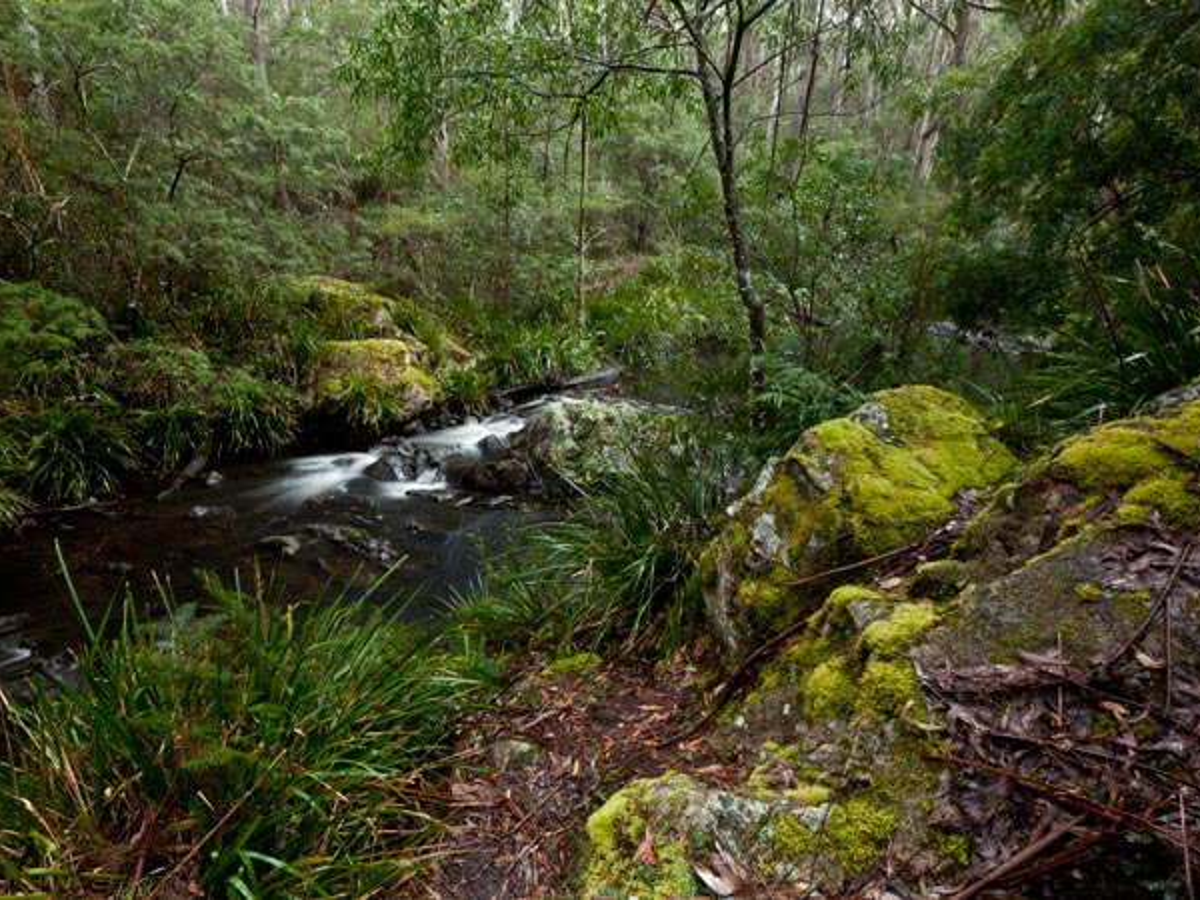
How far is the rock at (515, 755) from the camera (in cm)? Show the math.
Edge pixels: (490, 758), (540, 751)
Real size ≈ 21.5 cm
Apparent size = √((540 − 490)² + (758 − 751)²) = 50 px
Focal length ≈ 640 px
Distance from the camera = focal length × real size / apparent size = 640 × 21.5 / 50 = 275.2 cm
